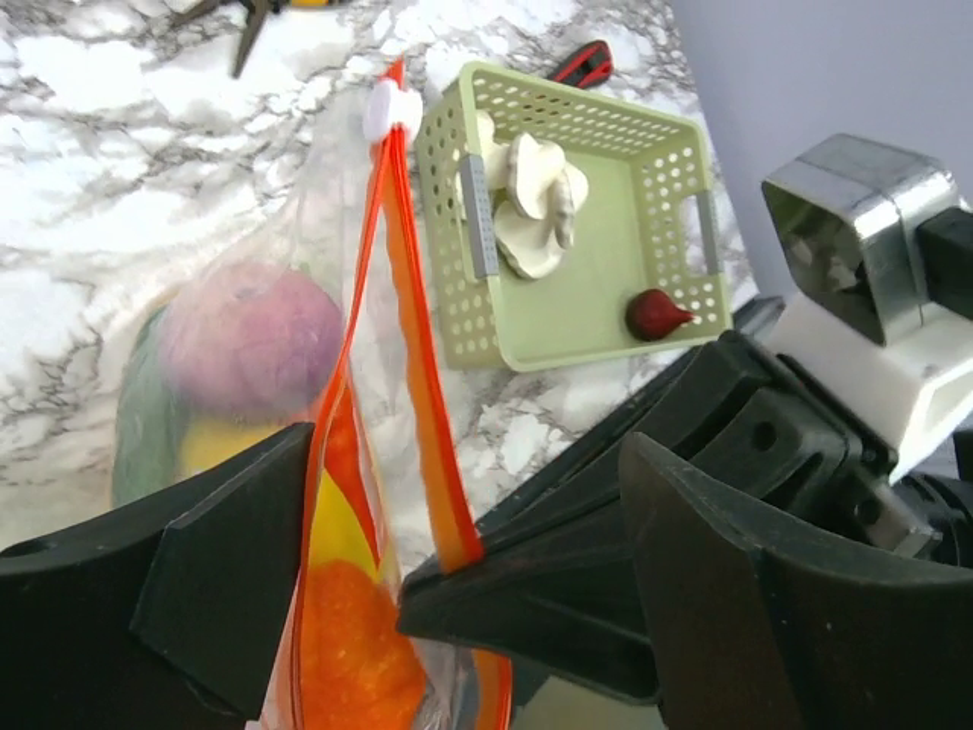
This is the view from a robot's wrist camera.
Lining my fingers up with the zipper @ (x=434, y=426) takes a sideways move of 0.009 metres to the left.
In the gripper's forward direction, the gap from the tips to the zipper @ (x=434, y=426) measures 0.014 metres.
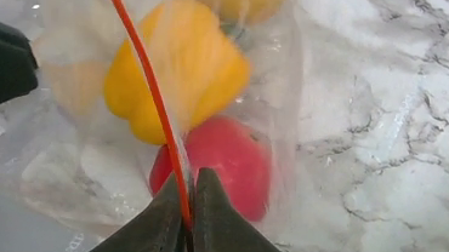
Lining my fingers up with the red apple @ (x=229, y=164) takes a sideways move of 0.015 metres to the right.
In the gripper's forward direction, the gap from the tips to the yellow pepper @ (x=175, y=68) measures 0.116 metres.
